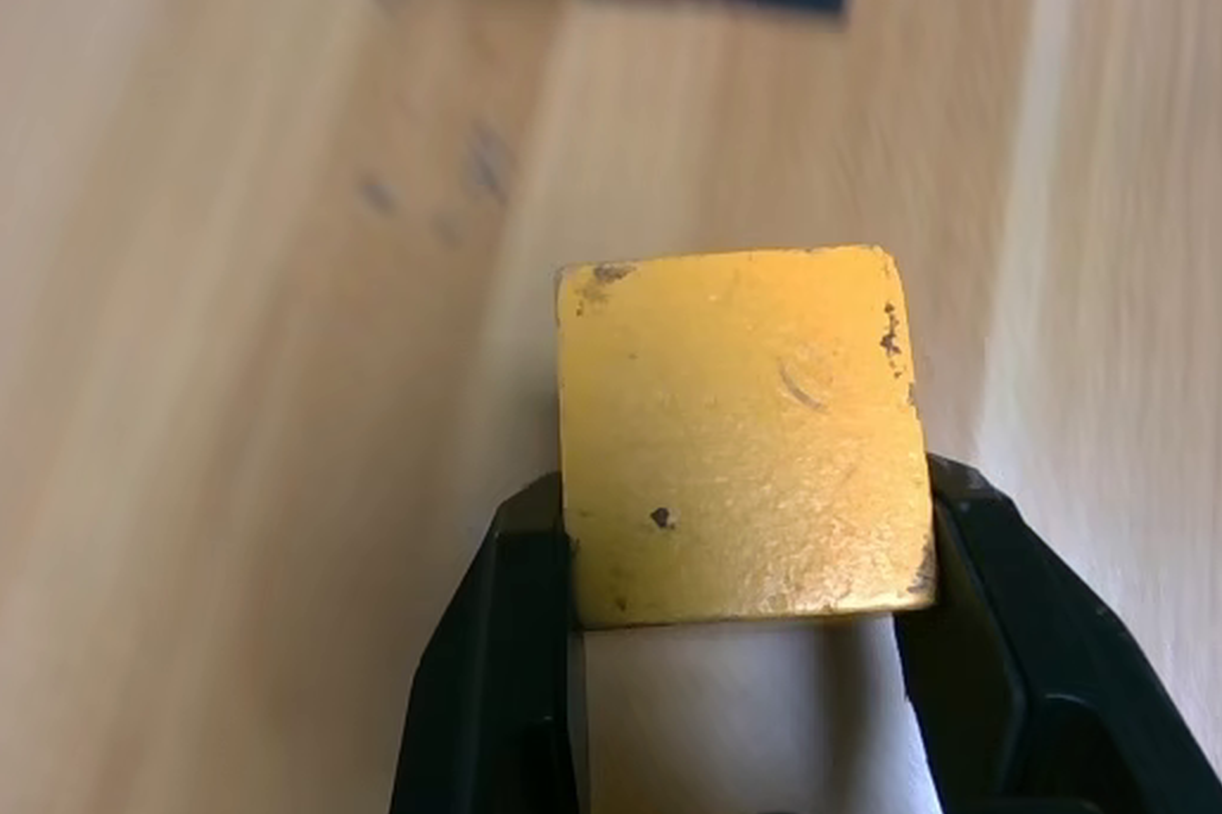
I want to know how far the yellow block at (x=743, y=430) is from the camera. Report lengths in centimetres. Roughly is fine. 11 cm
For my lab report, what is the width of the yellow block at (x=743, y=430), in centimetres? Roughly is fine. 4 cm
